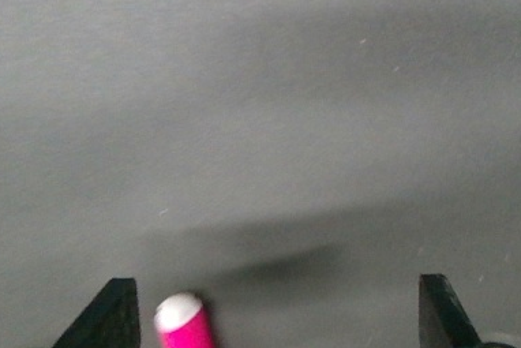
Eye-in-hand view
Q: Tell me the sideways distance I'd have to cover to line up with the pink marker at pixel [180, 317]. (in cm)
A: Left by 3.8 centimetres
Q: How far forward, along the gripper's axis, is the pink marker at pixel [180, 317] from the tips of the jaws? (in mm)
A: 26 millimetres
